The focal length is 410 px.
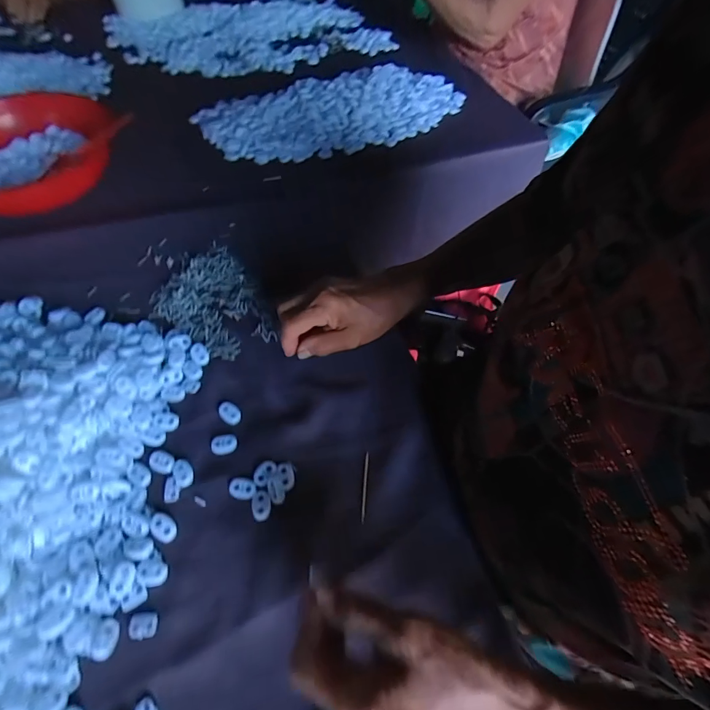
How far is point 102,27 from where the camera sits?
2.979ft

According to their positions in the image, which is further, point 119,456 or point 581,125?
point 581,125

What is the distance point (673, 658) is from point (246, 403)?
33.4 cm

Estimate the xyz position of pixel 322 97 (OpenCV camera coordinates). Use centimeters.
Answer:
(-5.5, -42.9, 67.6)

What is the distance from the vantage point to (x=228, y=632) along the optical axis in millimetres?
288

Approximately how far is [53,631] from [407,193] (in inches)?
25.75

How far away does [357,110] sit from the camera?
663 millimetres

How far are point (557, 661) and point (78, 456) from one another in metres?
0.428

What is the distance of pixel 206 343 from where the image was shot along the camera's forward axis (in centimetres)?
42.2

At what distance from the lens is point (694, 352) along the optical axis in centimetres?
16.3

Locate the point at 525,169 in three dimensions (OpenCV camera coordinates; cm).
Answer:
(28.7, -31.3, 68.2)

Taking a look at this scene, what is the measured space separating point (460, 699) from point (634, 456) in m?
0.147

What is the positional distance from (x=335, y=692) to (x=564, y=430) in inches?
7.15

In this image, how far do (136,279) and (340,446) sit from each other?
0.320 meters

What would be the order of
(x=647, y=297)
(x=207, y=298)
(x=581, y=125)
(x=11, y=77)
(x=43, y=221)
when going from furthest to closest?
1. (x=581, y=125)
2. (x=11, y=77)
3. (x=43, y=221)
4. (x=207, y=298)
5. (x=647, y=297)

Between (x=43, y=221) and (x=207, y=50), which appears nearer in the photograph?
(x=43, y=221)

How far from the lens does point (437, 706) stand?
198 millimetres

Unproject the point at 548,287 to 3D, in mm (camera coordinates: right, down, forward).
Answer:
(117, -41, 246)

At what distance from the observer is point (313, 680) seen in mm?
209

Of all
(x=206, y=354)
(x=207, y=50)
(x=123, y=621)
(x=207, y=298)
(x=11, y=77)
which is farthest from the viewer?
(x=207, y=50)

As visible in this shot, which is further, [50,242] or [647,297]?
[50,242]

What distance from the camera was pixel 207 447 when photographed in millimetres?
361

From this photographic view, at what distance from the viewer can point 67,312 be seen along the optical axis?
16.86 inches
